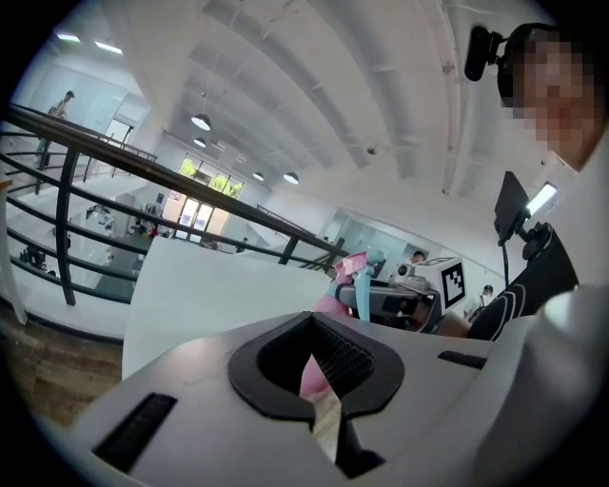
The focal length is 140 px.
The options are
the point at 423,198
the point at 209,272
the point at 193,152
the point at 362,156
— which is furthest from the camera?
the point at 193,152

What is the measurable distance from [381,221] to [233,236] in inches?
289.06

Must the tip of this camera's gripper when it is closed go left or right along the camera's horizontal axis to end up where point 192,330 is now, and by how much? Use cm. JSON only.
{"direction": "left", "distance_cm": 26.6}

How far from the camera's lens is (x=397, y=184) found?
3.837 meters

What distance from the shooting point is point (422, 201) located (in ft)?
10.834

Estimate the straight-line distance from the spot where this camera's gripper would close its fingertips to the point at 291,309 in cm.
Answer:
55.2

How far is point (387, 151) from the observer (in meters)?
3.079

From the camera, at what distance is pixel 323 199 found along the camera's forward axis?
5.521 m

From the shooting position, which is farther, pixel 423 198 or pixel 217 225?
pixel 217 225

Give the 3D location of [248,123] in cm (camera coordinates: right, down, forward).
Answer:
(-213.9, -445.0, 421.1)

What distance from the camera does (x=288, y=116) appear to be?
3543 mm

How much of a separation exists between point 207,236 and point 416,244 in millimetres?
6203

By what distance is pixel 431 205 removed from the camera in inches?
122.72

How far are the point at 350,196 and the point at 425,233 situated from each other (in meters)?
2.701

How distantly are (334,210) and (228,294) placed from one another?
16.939 feet

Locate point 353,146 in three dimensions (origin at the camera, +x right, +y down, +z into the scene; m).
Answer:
(1.436, -2.944, 3.814)

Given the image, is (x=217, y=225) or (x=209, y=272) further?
(x=217, y=225)

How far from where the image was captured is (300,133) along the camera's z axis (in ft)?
13.818

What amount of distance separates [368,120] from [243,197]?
6.618 metres

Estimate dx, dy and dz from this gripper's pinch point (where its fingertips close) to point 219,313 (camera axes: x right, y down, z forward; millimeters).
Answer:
(-256, 148, 238)

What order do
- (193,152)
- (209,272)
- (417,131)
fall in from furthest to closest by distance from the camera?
(193,152)
(417,131)
(209,272)

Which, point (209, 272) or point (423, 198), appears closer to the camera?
point (209, 272)

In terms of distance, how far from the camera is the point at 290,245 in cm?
118.2

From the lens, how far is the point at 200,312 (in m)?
0.307

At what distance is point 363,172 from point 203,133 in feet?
23.754

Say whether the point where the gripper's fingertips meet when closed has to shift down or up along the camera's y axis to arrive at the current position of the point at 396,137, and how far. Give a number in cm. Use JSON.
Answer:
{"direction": "up", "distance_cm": 245.9}

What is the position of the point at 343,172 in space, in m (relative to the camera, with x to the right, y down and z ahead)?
(1.451, -2.732, 5.163)
